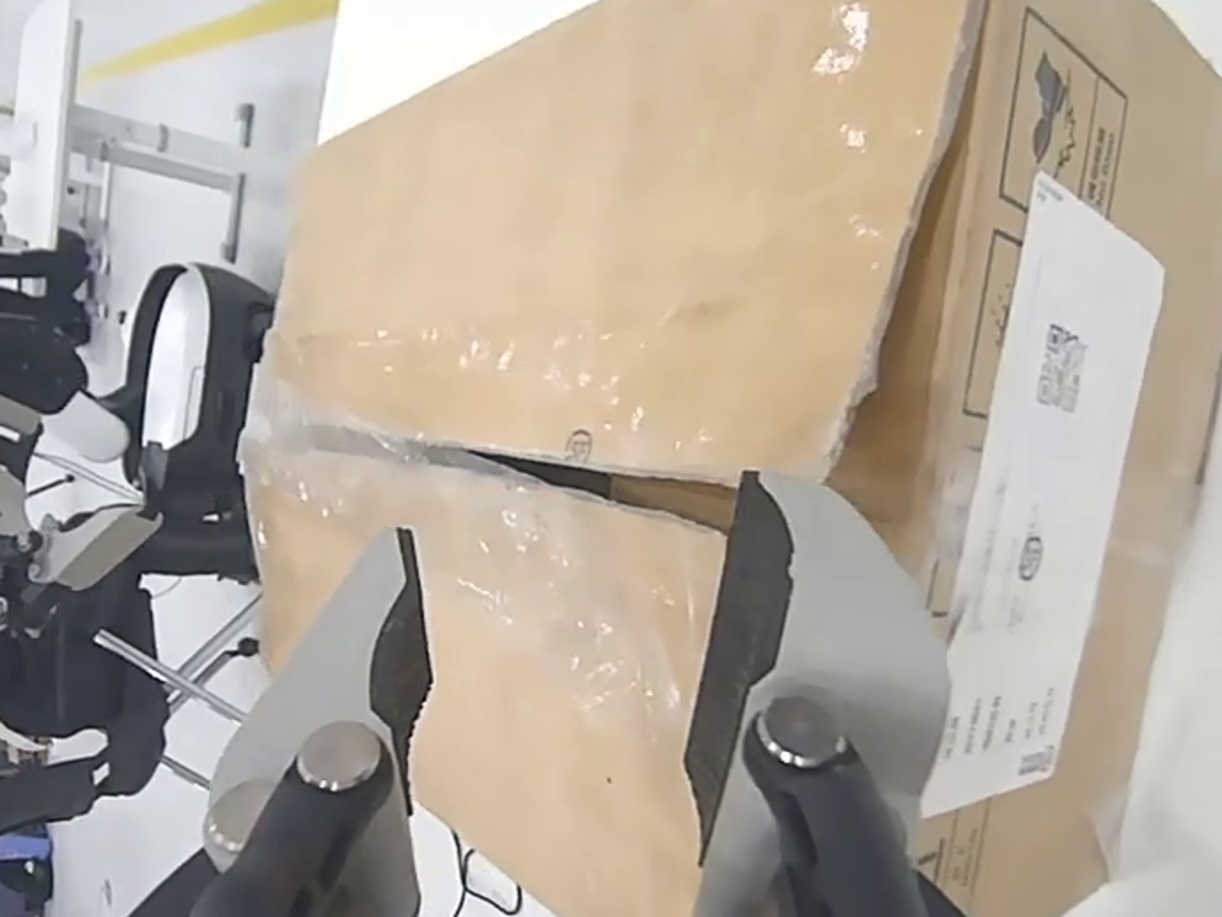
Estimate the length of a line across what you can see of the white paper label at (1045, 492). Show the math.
True size ≈ 12.8 cm
Endpoints: (984, 797), (1102, 217)
Size in pixels = √((1102 - 984)² + (797 - 217)²) = 592 px
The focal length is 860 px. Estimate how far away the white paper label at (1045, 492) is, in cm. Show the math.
Distance = focal length × true size / size in pixels = 860 × 12.8 / 592 = 18.6 cm
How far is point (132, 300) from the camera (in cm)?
349.2
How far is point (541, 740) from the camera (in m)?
0.224
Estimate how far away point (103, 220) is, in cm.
396.7
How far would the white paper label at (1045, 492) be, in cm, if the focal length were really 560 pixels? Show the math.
Distance = focal length × true size / size in pixels = 560 × 12.8 / 592 = 12.1 cm
